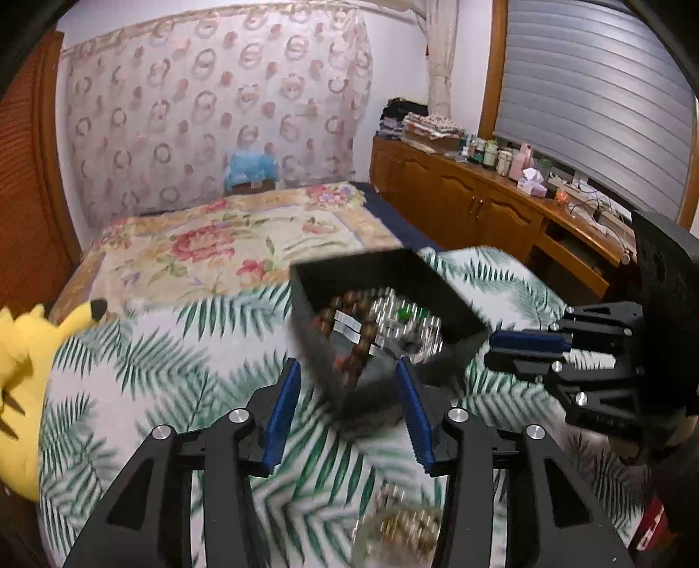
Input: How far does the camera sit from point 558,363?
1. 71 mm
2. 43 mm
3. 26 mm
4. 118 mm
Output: 4.
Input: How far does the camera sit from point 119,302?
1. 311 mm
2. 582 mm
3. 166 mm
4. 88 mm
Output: 2.
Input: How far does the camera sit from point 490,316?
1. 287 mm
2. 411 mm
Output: 1.
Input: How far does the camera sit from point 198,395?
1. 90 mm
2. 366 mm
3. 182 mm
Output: 3.
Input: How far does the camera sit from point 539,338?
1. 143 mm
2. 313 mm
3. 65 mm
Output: 1.
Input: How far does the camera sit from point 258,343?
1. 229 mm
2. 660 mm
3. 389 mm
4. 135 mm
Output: 1.
